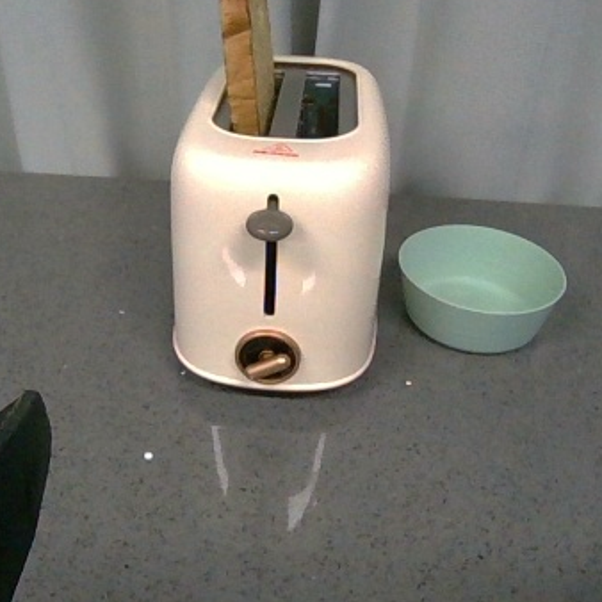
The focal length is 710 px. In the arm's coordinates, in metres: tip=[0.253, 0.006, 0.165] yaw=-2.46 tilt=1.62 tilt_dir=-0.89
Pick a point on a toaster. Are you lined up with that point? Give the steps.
Toaster: pixel (282, 244)
Going straight down, the gripper lands: below the picture
Gap right in the picture ≈ 0.005 m
Gap up in the picture ≈ 0.265 m
Picture right, in the arm's axes = (cos(yaw), sin(yaw)) = (cos(-2.46), sin(-2.46)) = (-0.777, -0.630)
Picture up, in the arm's axes = (-sin(yaw), cos(yaw)) = (0.630, -0.777)
Move = gap right × picture right + gap up × picture up = 0.005 × (-0.777, -0.630) + 0.265 × (0.630, -0.777) = (0.163, -0.209) m
Target = tip + move = (0.253, 0.006) + (0.163, -0.209) = (0.416, -0.203) m
Distance to move = √(0.163² + (-0.209)²) = 0.265 m
Lined up (within 0.02 m)? 0.265 ≥ 0.02, so no
